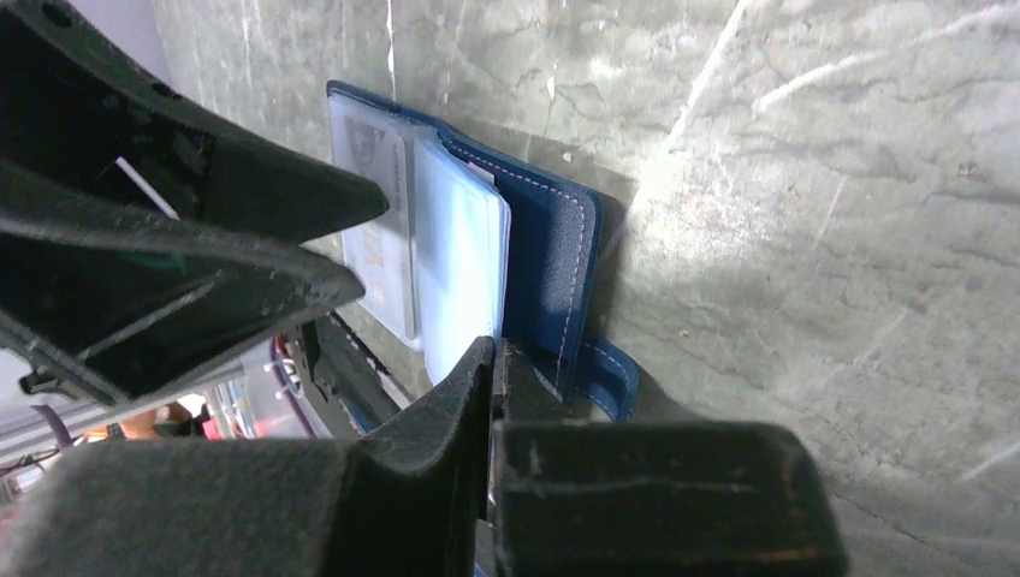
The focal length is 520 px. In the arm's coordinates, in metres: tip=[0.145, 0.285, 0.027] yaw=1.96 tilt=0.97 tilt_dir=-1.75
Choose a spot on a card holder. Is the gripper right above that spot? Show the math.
Card holder: at (586, 367)
Spot straight below the gripper: (549, 331)
Offset right in the image ≈ 0.019 m
Offset up in the image ≈ -0.002 m
Image right, in the arm's axes = (cos(yaw), sin(yaw)) = (cos(1.96), sin(1.96)) = (-0.379, 0.925)
Image up, in the arm's axes = (-sin(yaw), cos(yaw)) = (-0.925, -0.379)
Move = offset right × image right + offset up × image up = 0.019 × (-0.379, 0.925) + (-0.002) × (-0.925, -0.379) = (-0.005, 0.018) m
Goal = tip + move = (0.145, 0.285) + (-0.005, 0.018) = (0.140, 0.303) m
Length of the move = √((-0.005)² + 0.018²) = 0.019 m
Lined up (within 0.02 m)? 0.019 < 0.02, so yes
